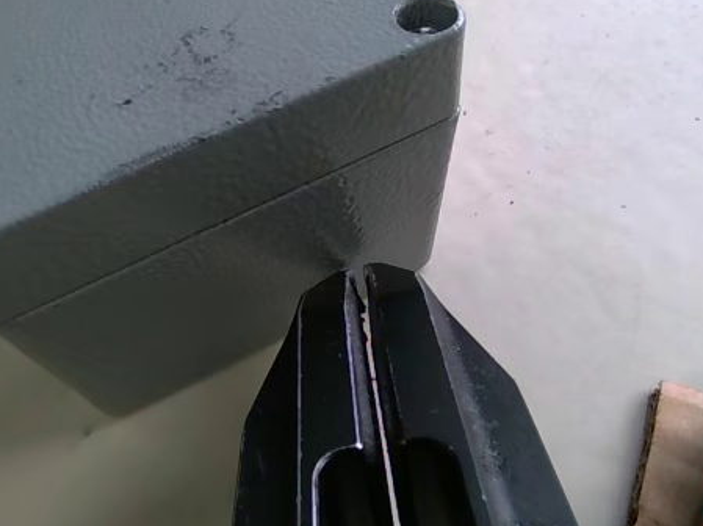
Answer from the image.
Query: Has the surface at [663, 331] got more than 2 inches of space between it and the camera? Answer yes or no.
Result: yes
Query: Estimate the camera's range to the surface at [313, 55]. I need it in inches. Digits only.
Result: 2.9
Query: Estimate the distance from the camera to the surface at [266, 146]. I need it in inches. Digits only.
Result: 3.0
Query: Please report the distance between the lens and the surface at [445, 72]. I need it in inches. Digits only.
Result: 3.2
